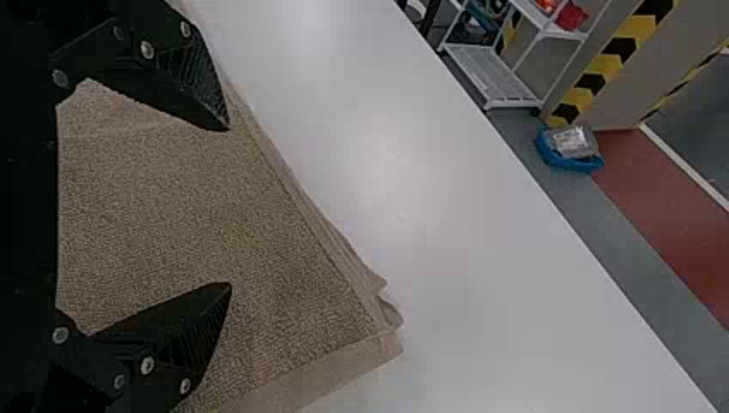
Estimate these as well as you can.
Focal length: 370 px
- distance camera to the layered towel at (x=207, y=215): 219 mm
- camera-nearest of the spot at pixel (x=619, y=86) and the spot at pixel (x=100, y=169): The spot at pixel (x=100, y=169)
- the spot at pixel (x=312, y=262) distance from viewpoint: 218 mm
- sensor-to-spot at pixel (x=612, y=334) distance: 269 mm
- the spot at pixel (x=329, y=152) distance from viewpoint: 305 mm
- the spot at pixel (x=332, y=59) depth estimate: 392 mm
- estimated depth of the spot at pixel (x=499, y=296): 262 mm
